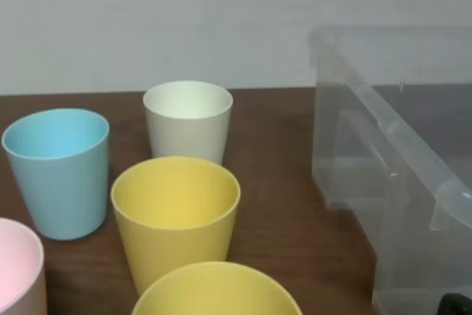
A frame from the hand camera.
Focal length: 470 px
Edge to edge, the light blue cup @ x=53, y=142 spans 66 millimetres.
Tip to tip, the light blue cup @ x=53, y=142 measures about 99 millimetres.
The camera is separated from the yellow cup @ x=175, y=194 by 318 millimetres.
